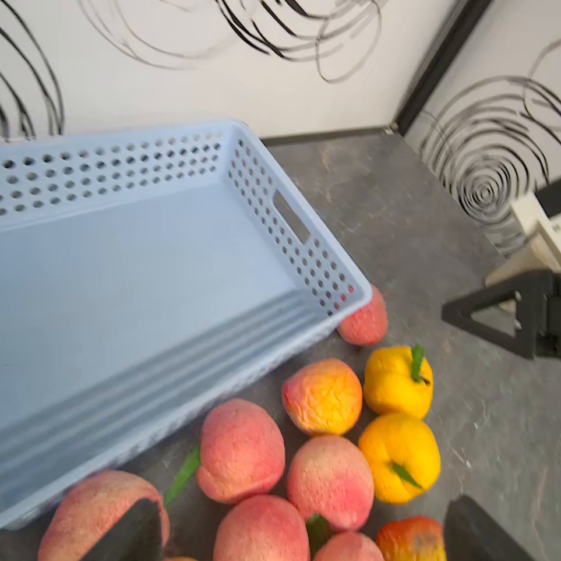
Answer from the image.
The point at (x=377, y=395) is 1.4 inches above the table.
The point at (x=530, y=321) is 6.9 inches above the table.
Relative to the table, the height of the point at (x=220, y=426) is 2.4 inches.
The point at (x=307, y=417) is 1.6 inches above the table.
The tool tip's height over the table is 9.9 inches.
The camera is 13.8 inches above the table.
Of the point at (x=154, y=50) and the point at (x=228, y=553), the point at (x=228, y=553) is lower.
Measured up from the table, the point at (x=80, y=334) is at 0.0 inches.
